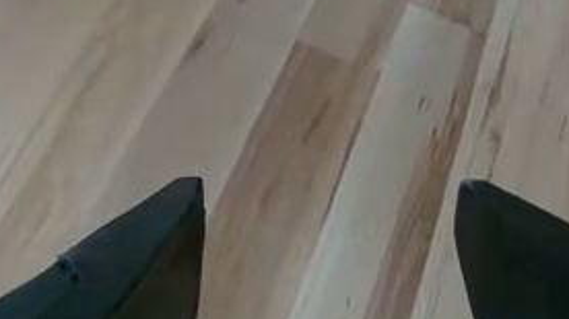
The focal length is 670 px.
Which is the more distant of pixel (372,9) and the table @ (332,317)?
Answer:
pixel (372,9)
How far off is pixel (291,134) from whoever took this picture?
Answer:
11.6 inches
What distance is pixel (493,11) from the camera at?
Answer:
13.6 inches
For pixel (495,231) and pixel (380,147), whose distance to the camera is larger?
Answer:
pixel (380,147)
